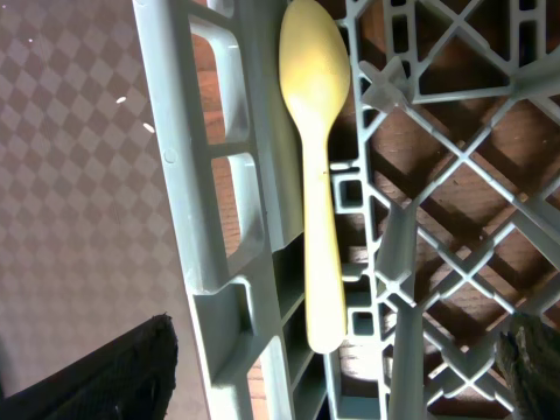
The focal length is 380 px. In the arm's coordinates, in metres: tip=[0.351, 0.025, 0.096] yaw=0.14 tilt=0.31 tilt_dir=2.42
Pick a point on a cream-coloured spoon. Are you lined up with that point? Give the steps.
Cream-coloured spoon: at (315, 65)
Where the gripper would land: (372, 246)
Error right in the image ≈ -0.021 m
Error up in the image ≈ 0.079 m
Image right, in the arm's axes = (cos(yaw), sin(yaw)) = (cos(0.14), sin(0.14)) = (0.990, 0.140)
Image up, in the arm's axes = (-sin(yaw), cos(yaw)) = (-0.140, 0.990)
Move = error right * image right + error up * image up = -0.021 * (0.990, 0.140) + 0.079 * (-0.140, 0.990) = (-0.032, 0.075) m
New position = tip + move = (0.351, 0.025) + (-0.032, 0.075) = (0.319, 0.100) m
Length of the move = sqrt((-0.032)^2 + 0.075^2) = 0.082 m
Lined up (within 0.02 m)? 0.082 >= 0.02, so no
